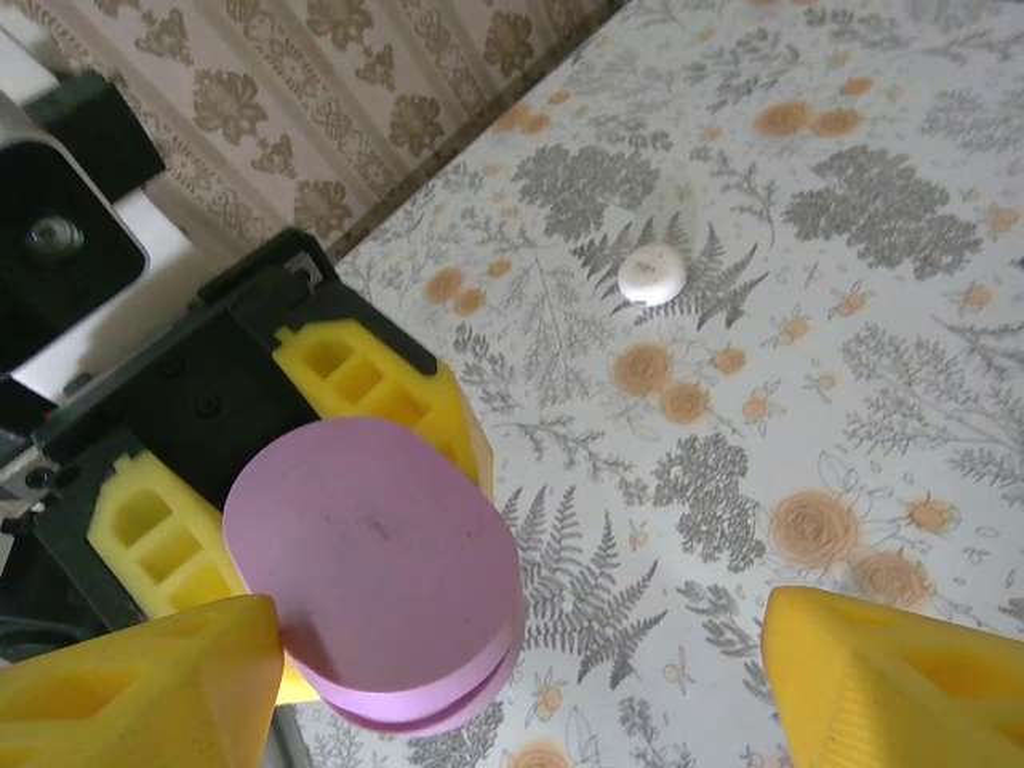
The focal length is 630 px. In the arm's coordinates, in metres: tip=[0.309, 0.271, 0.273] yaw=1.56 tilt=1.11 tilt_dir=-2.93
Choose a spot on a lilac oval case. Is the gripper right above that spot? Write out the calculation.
Lilac oval case: pixel (386, 560)
Where the gripper would land: (752, 760)
Error right in the image ≈ -0.022 m
Error up in the image ≈ 0.011 m
Image right, in the arm's axes = (cos(yaw), sin(yaw)) = (cos(1.56), sin(1.56)) = (0.011, 1.000)
Image up, in the arm's axes = (-sin(yaw), cos(yaw)) = (-1.000, 0.011)
Move = error right · image right + error up · image up = -0.022 · (0.011, 1.000) + 0.011 · (-1.000, 0.011) = (-0.011, -0.022) m
New position = tip + move = (0.309, 0.271) + (-0.011, -0.022) = (0.298, 0.249) m
Length of the move = √((-0.011)² + (-0.022)²) = 0.025 m
Lined up (within 0.02 m)? 0.025 ≥ 0.02, so no
